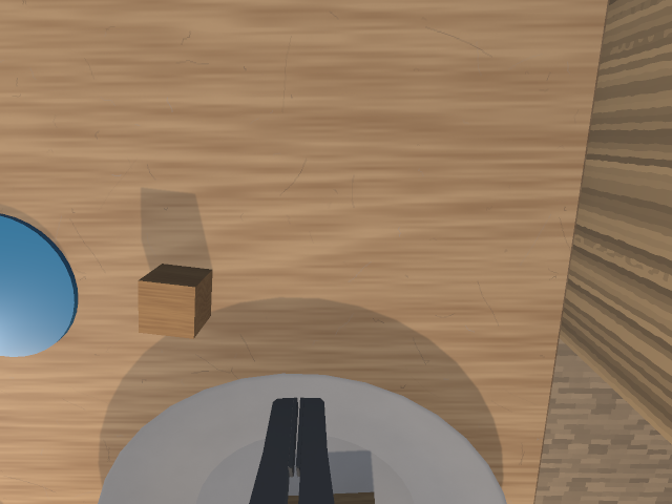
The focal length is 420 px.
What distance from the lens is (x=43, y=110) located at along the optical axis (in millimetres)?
224

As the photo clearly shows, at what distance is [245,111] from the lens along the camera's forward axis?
0.222 metres

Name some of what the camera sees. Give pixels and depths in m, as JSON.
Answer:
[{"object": "cube", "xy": [174, 300], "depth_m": 0.220}, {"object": "coaster", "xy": [33, 290], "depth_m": 0.248}]

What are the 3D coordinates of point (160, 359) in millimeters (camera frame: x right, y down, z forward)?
(-110, 67, 263)

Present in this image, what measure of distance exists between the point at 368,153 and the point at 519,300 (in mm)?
124

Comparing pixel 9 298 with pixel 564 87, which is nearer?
pixel 564 87

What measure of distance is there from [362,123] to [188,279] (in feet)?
0.411

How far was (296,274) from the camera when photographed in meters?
0.246

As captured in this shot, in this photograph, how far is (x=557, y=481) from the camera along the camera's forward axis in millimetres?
1055

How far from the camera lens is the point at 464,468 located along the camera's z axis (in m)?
0.257

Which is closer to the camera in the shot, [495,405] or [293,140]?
[293,140]

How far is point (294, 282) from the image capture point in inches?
9.75

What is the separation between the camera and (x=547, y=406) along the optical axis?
267mm

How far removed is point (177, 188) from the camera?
234mm

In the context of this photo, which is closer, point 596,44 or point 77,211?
point 596,44

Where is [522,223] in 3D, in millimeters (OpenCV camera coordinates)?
(104, -16, 235)

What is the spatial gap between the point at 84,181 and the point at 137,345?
10.3 cm

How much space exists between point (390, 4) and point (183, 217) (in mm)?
156
